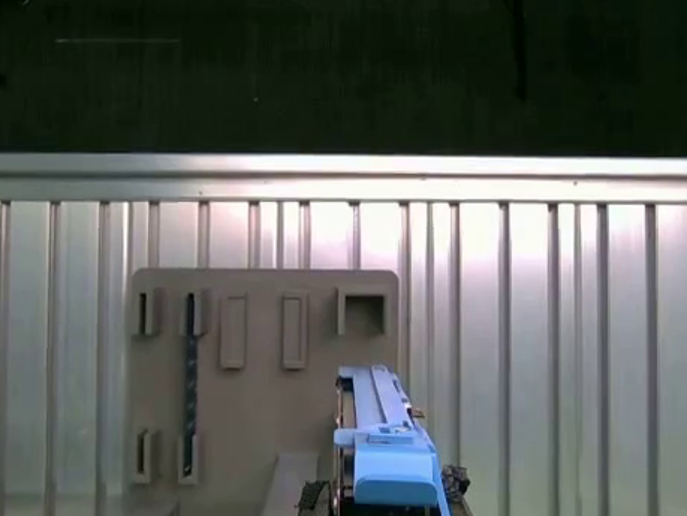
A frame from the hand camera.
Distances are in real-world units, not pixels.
spatial distance pixel <633, 512> to pixel <352, 304> ... 0.28 metres.
pixel <105, 346> depth ... 0.46 metres.
point-to-point distance pixel <282, 90>–pixel <198, 62> ... 0.19 metres.
pixel <352, 304> z distance from camera ... 0.46 metres.
